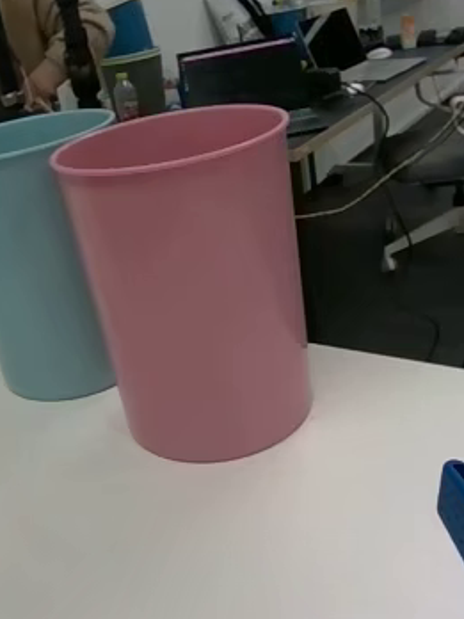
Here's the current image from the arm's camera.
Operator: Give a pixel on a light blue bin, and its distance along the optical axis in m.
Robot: (27, 251), 0.536 metres
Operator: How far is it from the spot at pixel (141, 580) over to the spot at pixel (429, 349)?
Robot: 1.773 metres
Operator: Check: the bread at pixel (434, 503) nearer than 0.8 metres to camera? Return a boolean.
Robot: not in view
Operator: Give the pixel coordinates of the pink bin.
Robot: (198, 280)
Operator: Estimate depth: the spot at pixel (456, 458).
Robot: 0.466 metres
